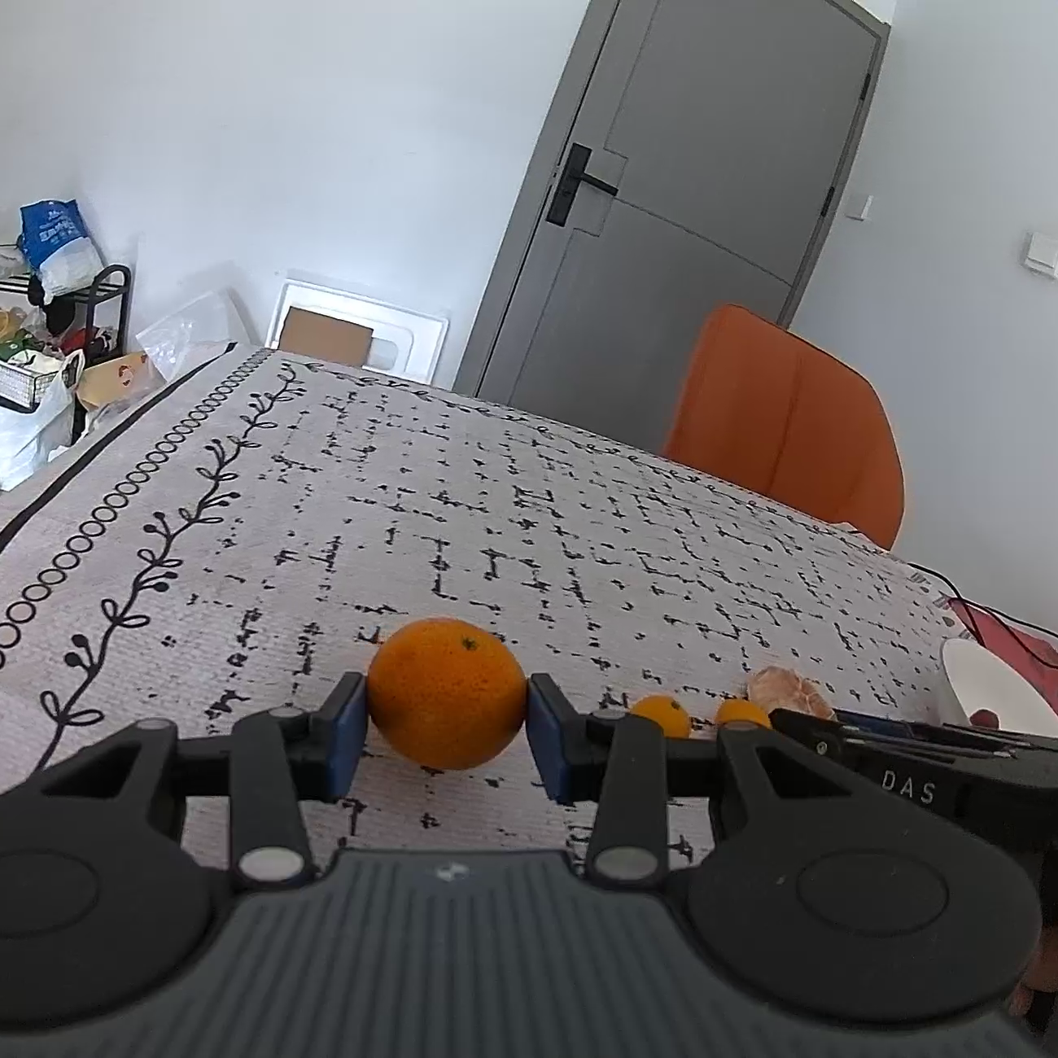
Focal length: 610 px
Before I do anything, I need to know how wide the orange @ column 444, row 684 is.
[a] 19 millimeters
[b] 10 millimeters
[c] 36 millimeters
[c] 36 millimeters
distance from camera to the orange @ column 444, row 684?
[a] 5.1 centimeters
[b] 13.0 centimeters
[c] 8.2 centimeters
[b] 13.0 centimeters
